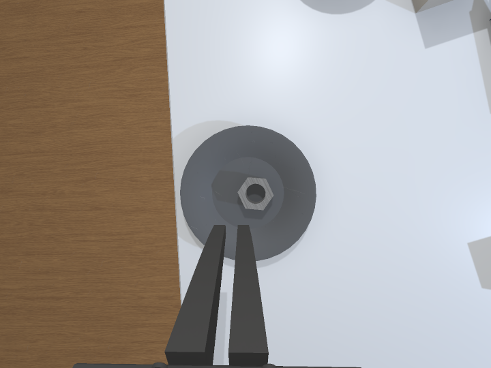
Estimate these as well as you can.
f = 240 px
In the approach direction, what's the distance between the fingertips and the nut?
A. 46mm
B. 157mm
C. 85mm
C
In the approach direction, what's the distance between the fingertips and the plate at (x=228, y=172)?
A. 205mm
B. 37mm
C. 116mm
D. 66mm
C
In the approach direction, what's the distance between the fingertips and the surface at (x=489, y=252)?
A. 15mm
B. 145mm
C. 32mm
D. 68mm
D
In the approach direction, what's the distance between the fingertips and the surface at (x=296, y=154)?
A. 109mm
B. 228mm
C. 25mm
D. 52mm
A
